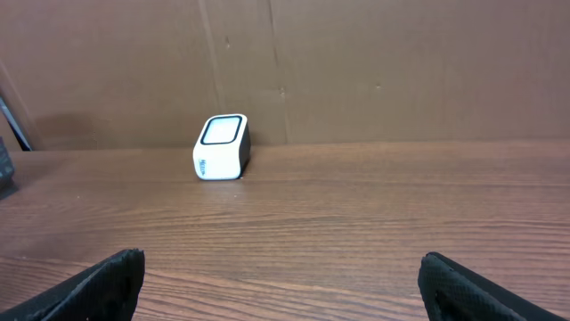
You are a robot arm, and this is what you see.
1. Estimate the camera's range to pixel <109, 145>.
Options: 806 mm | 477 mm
806 mm
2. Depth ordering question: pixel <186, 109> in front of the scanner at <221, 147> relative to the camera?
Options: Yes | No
No
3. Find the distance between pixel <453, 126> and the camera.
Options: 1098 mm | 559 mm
559 mm
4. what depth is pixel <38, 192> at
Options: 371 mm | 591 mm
591 mm
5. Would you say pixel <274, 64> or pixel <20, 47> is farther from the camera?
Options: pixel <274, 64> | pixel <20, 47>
pixel <20, 47>
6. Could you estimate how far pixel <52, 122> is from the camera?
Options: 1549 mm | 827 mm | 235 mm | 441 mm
827 mm
